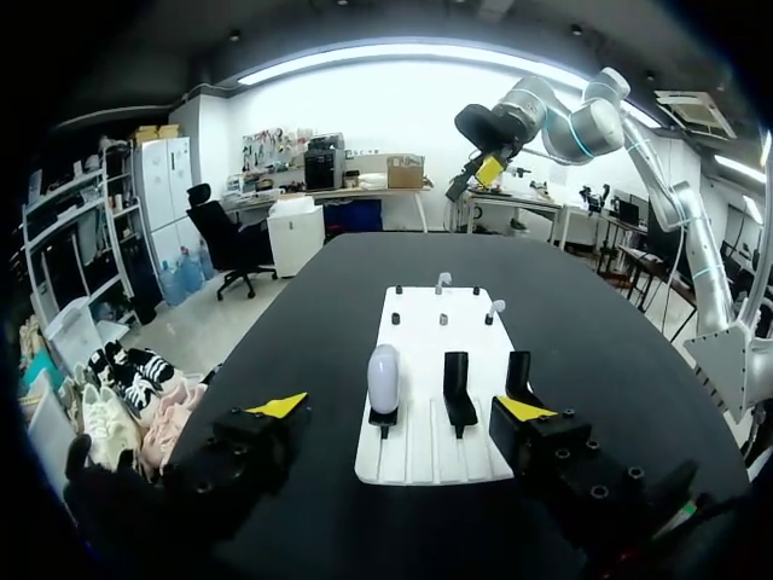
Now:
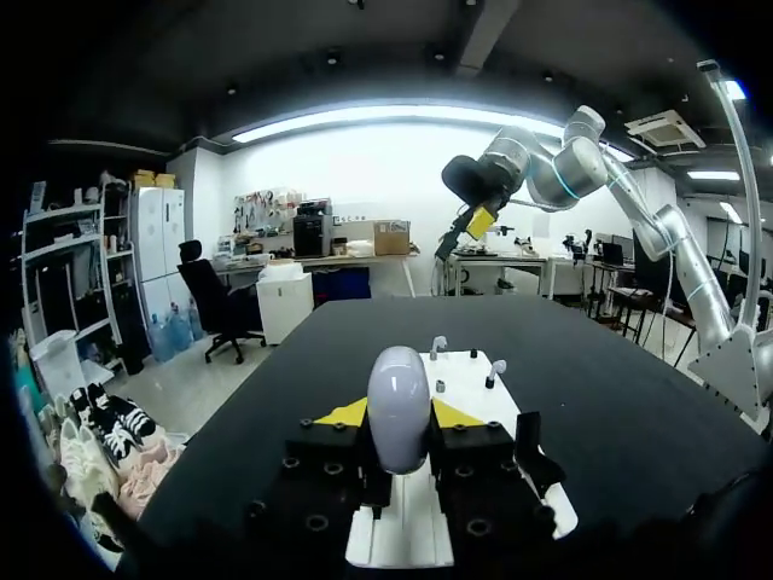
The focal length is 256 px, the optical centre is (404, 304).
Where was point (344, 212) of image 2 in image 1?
[357, 145]
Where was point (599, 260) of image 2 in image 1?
[615, 216]
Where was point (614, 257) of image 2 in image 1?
[629, 217]
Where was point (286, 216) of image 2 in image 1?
[297, 152]
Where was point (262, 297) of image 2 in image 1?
[273, 232]
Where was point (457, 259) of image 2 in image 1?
[470, 196]
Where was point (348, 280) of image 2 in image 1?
[360, 212]
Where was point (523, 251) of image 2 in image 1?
[538, 195]
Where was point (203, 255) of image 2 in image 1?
[212, 197]
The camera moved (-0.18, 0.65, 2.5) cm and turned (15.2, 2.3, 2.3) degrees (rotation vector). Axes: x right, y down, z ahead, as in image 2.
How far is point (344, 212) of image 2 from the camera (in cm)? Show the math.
In image 1: (357, 145)
Lens distortion: too large to triangulate
Depth ≈ 295.5 cm
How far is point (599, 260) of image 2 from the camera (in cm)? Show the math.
In image 1: (615, 216)
Lens distortion: too large to triangulate
Depth ≈ 232.6 cm
